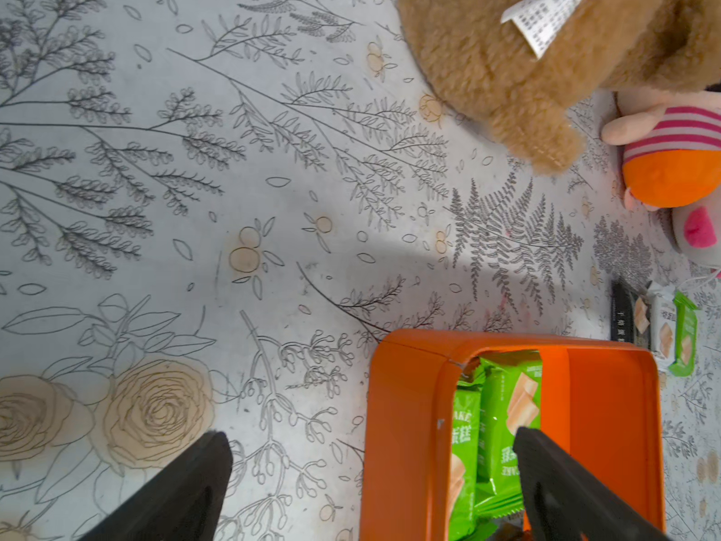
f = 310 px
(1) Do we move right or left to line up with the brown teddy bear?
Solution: Right
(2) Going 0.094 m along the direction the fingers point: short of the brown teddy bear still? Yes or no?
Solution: Yes
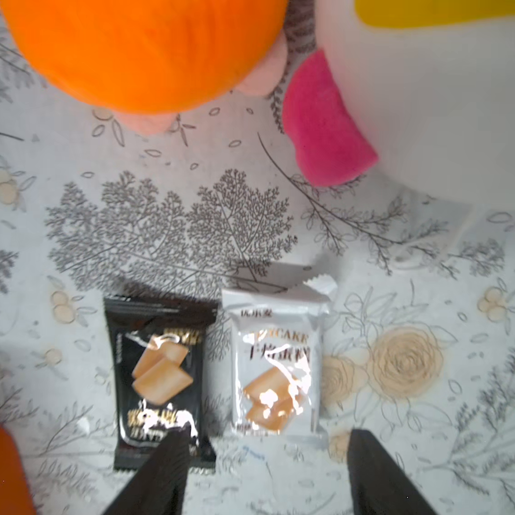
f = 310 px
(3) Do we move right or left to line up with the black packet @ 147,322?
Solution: Left
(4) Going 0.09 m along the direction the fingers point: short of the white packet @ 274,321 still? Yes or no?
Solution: No
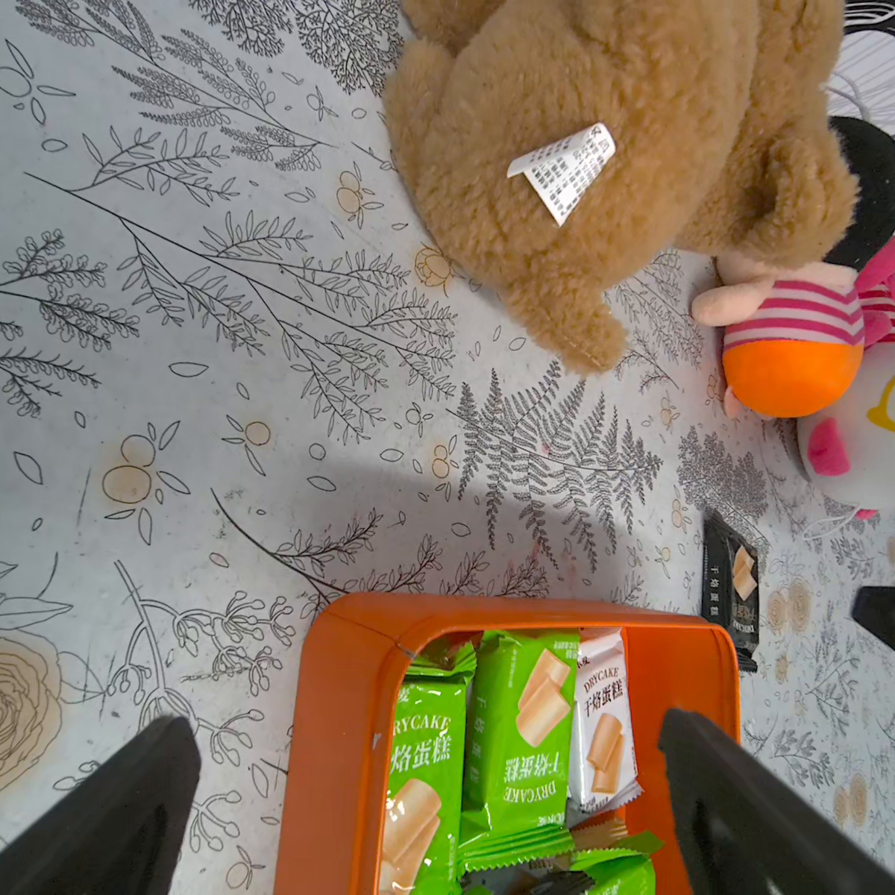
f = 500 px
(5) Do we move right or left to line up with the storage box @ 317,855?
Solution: Left
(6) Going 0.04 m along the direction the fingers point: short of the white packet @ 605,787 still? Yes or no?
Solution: Yes
